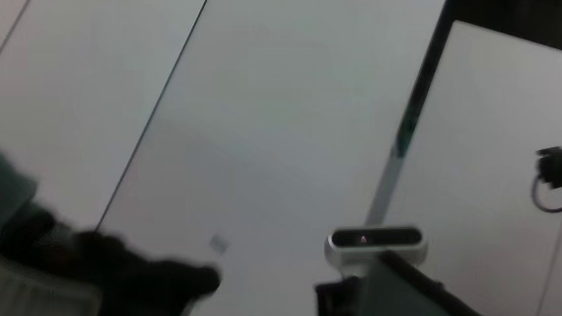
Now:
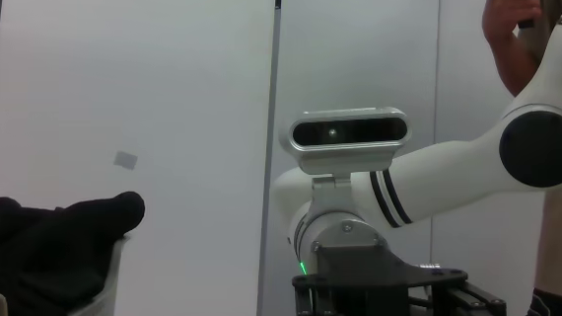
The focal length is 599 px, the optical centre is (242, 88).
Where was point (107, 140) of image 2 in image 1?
[210, 222]
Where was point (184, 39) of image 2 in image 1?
[301, 157]
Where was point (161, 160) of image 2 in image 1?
[248, 256]
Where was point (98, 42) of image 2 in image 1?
[229, 138]
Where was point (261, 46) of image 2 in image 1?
[367, 186]
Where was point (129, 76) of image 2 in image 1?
[245, 174]
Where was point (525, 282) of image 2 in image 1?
out of view
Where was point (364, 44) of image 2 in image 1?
[480, 218]
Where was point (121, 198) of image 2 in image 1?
[203, 270]
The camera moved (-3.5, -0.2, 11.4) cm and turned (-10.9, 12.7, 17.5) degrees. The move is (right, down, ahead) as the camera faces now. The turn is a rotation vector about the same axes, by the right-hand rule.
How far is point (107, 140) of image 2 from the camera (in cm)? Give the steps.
Same point in image 1: (210, 222)
Lens distortion: small
Corrected for the turn = (210, 222) rotated by (10.9, -12.7, -17.5) degrees = (103, 133)
Shift in y = 133 - 140 = -7 px, too small to triangulate
Estimated depth: about 88.6 cm
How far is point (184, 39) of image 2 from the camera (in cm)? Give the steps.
Same point in image 1: (301, 157)
Lens distortion: small
Corrected for the turn = (301, 157) rotated by (10.9, -12.7, -17.5) degrees = (170, 43)
Shift in x = 170 - 184 = -14 px
Pixels from centre = 170 - 242 = -72 px
Depth = (focal length * move right - pixels from centre * move ahead) / shift = (599 * (-3.5) - (-72) * 11.4) / (-14) = (-2096.5 - (-820.8)) / (-14) = -1275.7 / (-14) = 91.1 cm
